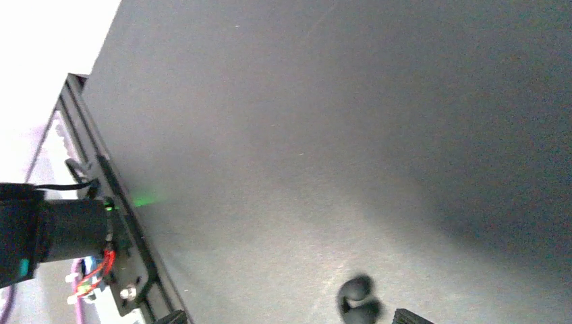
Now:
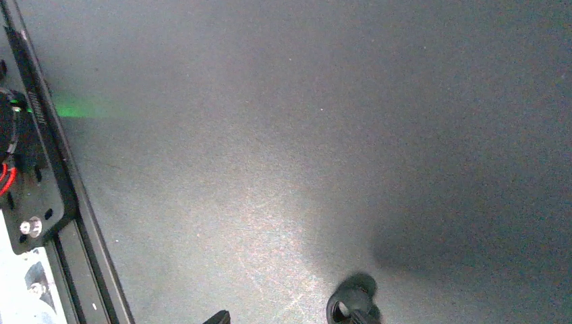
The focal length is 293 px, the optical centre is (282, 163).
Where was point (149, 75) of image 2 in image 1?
[188, 161]
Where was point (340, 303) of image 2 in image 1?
[349, 298]
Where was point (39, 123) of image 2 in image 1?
[124, 215]
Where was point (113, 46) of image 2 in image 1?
[162, 148]
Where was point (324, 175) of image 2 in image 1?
[314, 201]
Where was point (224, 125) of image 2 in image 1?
[242, 183]
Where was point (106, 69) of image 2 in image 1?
[160, 165]
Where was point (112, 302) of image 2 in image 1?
out of view
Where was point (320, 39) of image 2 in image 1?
[289, 106]
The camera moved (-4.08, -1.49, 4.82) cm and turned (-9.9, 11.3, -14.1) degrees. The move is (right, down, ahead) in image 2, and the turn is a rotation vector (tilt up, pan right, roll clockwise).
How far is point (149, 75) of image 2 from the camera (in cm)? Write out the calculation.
In image 1: (188, 161)
Lens distortion: small
Without the rotation = (188, 161) rotated by (9.9, -11.3, 14.1) degrees = (127, 74)
Disparity in x = 127 - 149 = -22 px
Pixels from centre = 127 - 282 = -155 px
Depth = (focal length * move right - pixels from centre * move ahead) / disparity = (293 * (-4.08) - (-155) * 4.82) / (-22) = (-1195.44 - (-747.1)) / (-22) = -448.34 / (-22) = 20.4 cm
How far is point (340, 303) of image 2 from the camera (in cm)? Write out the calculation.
In image 1: (349, 298)
Lens distortion: small
Without the rotation = (349, 298) rotated by (9.9, -11.3, 14.1) degrees = (262, 244)
Disparity in x = 262 - 340 = -78 px
Pixels from centre = 262 - 282 = -20 px
Depth = (focal length * move right - pixels from centre * move ahead) / disparity = (293 * (-4.08) - (-20) * 4.82) / (-78) = (-1195.44 - (-96.4)) / (-78) = -1099.04 / (-78) = 14.1 cm
